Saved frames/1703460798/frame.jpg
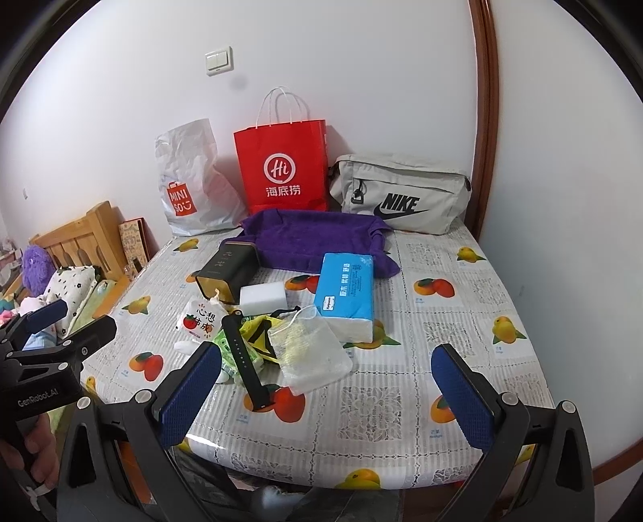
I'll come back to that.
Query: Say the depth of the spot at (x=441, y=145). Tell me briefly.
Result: The spot at (x=441, y=145) sits about 635 mm away.
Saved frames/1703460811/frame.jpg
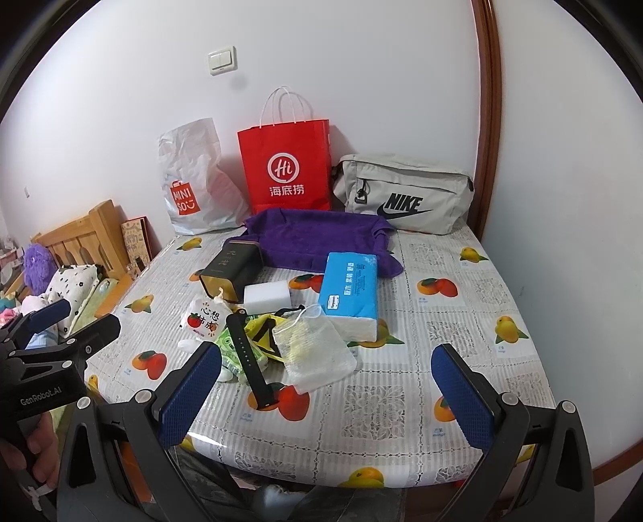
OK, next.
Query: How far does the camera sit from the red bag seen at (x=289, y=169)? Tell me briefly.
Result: It's about 605 mm away.
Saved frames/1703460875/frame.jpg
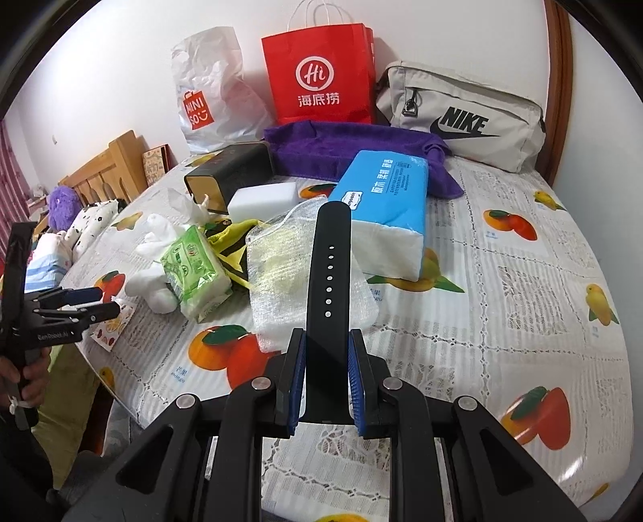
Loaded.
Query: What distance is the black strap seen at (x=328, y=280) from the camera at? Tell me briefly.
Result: Approximately 120 mm.
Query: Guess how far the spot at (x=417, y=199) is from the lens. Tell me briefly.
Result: Somewhere near 195 mm.
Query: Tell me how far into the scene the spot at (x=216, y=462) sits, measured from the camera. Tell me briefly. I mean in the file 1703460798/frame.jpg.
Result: 226 mm or so.
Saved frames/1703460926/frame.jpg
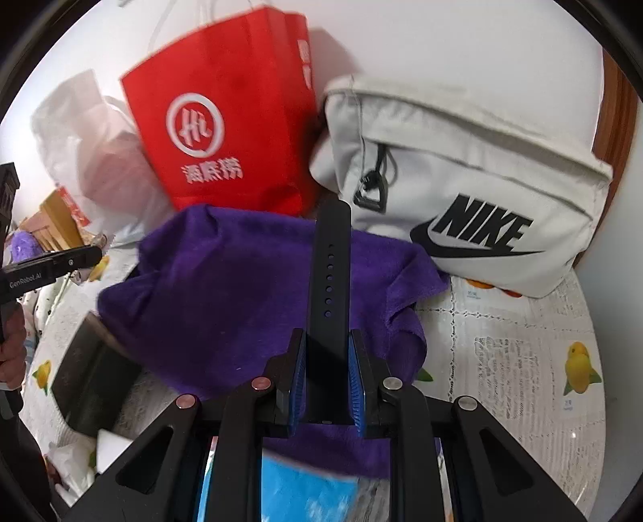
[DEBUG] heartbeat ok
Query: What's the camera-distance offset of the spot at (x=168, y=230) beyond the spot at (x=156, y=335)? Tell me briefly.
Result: I'd say 75 mm.
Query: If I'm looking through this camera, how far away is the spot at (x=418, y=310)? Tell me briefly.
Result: Approximately 224 mm.
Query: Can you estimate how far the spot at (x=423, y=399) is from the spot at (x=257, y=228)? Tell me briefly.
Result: Roughly 270 mm.
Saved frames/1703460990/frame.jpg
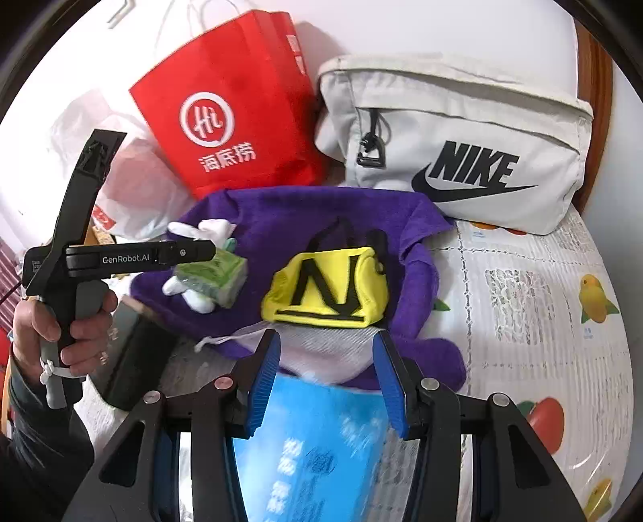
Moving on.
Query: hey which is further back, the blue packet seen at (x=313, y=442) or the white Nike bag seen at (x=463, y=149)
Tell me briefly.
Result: The farther one is the white Nike bag.
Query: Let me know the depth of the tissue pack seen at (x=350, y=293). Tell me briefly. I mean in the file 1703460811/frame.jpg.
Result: Maybe 363 mm.
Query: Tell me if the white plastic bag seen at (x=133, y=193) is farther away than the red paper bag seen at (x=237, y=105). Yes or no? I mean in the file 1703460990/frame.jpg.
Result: yes
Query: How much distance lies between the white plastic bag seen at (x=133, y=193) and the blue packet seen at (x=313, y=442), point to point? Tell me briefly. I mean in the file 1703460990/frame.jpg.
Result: The distance is about 430 mm.
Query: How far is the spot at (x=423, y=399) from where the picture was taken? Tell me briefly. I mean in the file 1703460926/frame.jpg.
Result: 65 mm, roughly.
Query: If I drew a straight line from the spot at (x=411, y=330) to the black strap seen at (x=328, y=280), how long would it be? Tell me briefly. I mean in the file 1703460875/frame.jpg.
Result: Roughly 93 mm in a straight line.
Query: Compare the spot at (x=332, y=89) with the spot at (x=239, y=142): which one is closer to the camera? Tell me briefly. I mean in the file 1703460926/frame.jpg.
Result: The spot at (x=332, y=89), it seems.
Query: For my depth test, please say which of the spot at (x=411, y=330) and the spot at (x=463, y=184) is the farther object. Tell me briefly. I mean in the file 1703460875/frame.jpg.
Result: That's the spot at (x=463, y=184).
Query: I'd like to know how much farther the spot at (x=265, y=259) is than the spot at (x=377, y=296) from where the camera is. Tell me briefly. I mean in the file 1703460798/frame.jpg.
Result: Looks like 73 mm.
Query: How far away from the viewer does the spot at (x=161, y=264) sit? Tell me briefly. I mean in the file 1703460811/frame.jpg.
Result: The spot at (x=161, y=264) sits about 559 mm away.
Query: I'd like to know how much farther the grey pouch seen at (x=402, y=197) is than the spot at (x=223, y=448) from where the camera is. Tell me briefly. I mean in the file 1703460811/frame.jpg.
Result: The grey pouch seen at (x=402, y=197) is farther by 339 mm.
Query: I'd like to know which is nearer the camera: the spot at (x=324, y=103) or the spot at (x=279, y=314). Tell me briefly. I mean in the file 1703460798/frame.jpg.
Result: The closer one is the spot at (x=279, y=314).
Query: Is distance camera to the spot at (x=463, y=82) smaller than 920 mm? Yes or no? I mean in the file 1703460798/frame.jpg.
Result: yes
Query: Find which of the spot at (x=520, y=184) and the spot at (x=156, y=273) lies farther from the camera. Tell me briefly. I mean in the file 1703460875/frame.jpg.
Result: The farther one is the spot at (x=520, y=184).
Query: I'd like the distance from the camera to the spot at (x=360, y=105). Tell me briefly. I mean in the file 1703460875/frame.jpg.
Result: The spot at (x=360, y=105) sits about 440 mm away.
